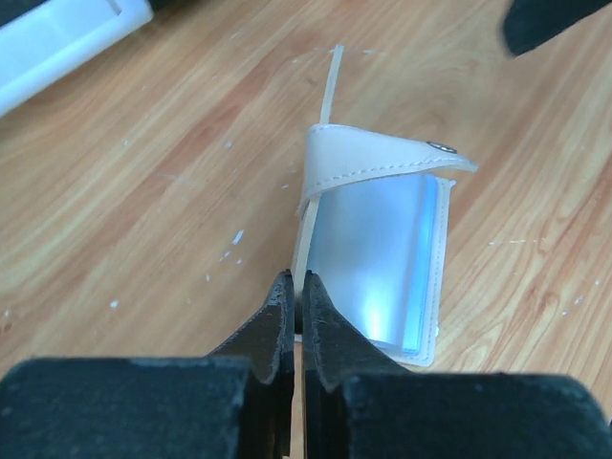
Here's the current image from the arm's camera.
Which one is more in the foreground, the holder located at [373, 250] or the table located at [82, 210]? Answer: the holder
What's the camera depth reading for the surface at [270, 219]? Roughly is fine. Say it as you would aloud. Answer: twenty-two centimetres
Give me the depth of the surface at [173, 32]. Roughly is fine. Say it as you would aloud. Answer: twenty-five centimetres
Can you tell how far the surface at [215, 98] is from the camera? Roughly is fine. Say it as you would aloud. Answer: twenty-four centimetres
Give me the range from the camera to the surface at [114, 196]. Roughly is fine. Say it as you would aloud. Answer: twenty-two centimetres
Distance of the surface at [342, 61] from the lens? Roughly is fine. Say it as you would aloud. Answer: twenty-six centimetres
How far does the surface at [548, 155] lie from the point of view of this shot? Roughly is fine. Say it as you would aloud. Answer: twenty-five centimetres
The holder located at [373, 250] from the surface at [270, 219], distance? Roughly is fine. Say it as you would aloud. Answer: eight centimetres
